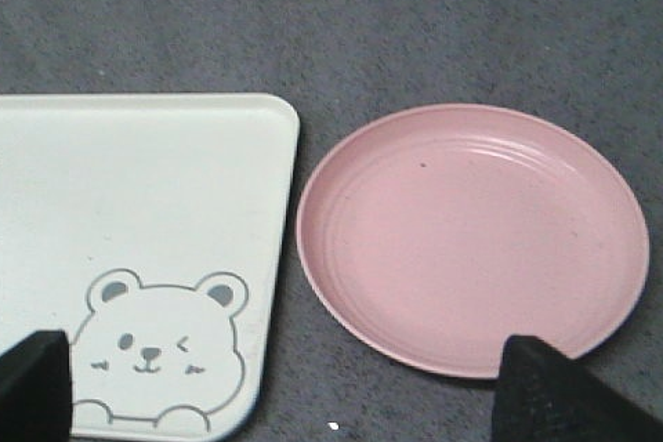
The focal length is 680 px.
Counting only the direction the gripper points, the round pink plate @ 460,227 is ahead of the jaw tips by 30.1 centimetres.
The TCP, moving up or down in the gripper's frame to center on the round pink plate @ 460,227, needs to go 9.4 centimetres down.
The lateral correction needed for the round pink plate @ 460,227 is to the right.
